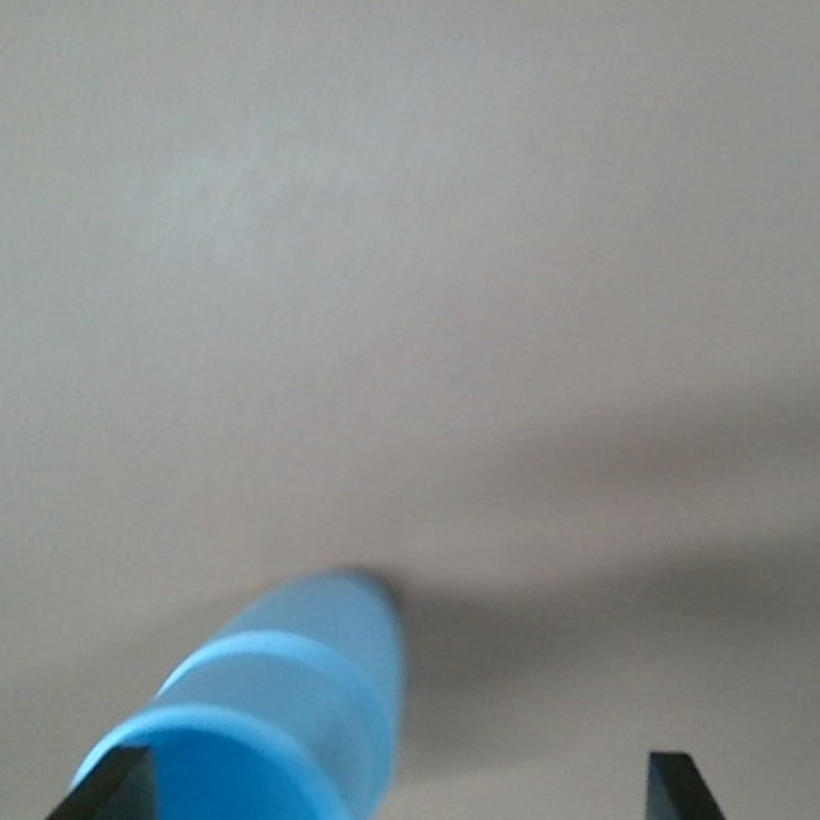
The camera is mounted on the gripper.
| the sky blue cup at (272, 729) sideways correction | Left 3.3 cm. |
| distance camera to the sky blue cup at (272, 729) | 19.4 cm. |
